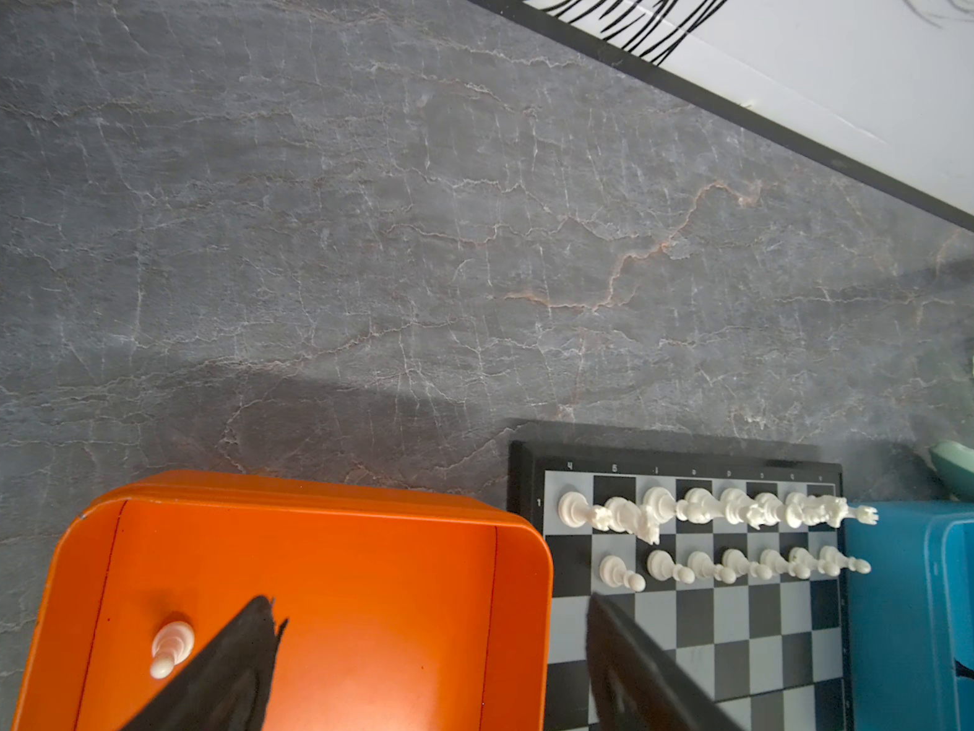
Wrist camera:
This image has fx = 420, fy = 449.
In photo terms, if a rope tied to the board located at <756, 635> is pulled rightwards, does the board located at <756, 635> move away from the centre or toward the centre? away from the centre
One statement says the white pawn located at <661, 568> is right of the image centre; another says it is left. Which should be accepted, the second or the first? the first
I want a half-size crop that excludes the white pawn. Which half do I discard, right or left? right
